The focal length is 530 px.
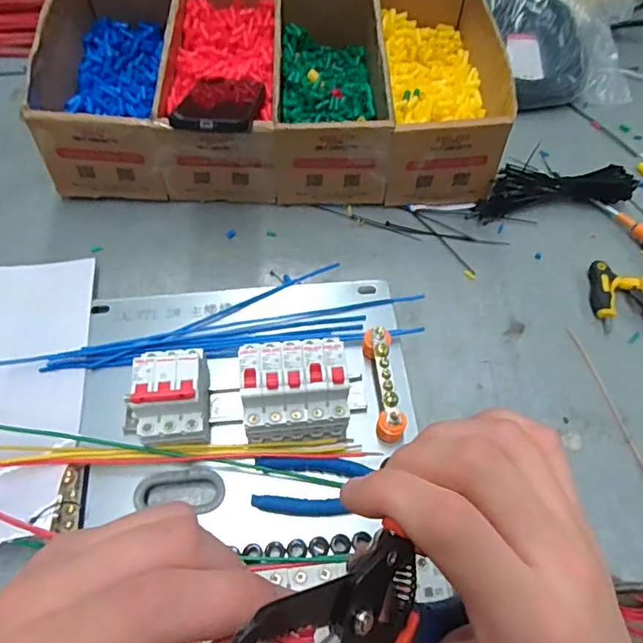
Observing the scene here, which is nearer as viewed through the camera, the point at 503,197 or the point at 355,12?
the point at 503,197

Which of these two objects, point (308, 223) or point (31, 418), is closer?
point (31, 418)

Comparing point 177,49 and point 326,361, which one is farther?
point 177,49

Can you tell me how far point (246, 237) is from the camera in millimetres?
621

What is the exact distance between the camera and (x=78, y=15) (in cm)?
70.6

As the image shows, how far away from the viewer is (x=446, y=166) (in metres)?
0.608

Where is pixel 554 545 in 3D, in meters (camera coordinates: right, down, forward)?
(0.078, 0.075, 0.177)

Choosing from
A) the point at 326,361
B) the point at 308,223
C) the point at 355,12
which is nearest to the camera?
the point at 326,361

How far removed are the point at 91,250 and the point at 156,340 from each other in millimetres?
153

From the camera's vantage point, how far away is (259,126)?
55.4cm

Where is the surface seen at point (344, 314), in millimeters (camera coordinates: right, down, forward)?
(24, -7, 546)

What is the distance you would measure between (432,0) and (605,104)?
0.987ft

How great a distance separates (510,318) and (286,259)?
25.5 cm

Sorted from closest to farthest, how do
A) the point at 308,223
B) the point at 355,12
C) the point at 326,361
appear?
the point at 326,361 < the point at 308,223 < the point at 355,12

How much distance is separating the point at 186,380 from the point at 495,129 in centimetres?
41.8

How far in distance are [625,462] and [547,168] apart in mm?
402

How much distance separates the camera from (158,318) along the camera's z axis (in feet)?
1.761

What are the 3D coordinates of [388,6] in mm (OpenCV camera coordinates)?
(91, -431, 734)

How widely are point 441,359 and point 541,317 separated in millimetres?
132

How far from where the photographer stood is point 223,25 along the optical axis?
727 mm

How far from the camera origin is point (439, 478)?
18.2 cm

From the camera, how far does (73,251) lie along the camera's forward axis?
596 millimetres

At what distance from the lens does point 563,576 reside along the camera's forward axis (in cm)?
17.4
